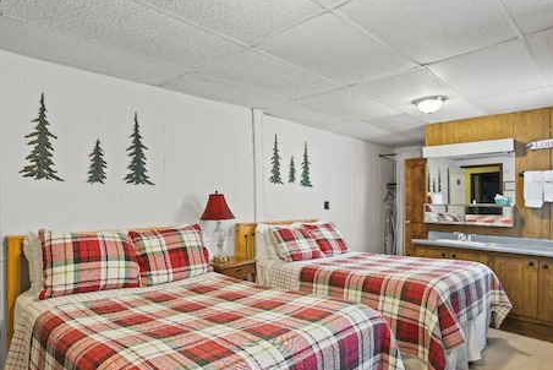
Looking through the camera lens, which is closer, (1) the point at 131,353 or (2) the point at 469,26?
(1) the point at 131,353

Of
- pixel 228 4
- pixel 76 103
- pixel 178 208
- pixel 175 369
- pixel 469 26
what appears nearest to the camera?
pixel 175 369

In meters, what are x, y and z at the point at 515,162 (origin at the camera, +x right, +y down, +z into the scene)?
(2.64, -0.24, 4.30)

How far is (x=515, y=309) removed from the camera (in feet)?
12.5

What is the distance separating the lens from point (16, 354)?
1901 mm

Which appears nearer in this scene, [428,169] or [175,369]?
[175,369]

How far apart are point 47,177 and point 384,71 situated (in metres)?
2.74

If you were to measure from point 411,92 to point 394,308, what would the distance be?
2.06 meters

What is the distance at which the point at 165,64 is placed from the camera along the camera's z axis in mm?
2803

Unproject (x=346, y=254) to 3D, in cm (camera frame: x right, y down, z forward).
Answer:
(74, 74, 395)

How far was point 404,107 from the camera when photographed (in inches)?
165

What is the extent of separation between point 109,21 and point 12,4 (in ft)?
1.57

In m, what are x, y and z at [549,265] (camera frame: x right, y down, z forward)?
(2.57, 0.76, 3.64)

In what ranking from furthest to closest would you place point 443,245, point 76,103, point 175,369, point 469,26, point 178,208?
point 443,245, point 178,208, point 76,103, point 469,26, point 175,369

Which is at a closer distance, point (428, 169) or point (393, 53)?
point (393, 53)

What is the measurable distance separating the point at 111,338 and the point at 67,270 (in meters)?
0.96

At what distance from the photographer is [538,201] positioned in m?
4.04

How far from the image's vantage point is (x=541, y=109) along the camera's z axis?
420cm

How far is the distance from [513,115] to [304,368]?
13.6 ft

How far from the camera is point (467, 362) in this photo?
117 inches

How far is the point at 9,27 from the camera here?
2.16m

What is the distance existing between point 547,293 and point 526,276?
0.70ft

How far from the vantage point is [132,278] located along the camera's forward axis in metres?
2.44
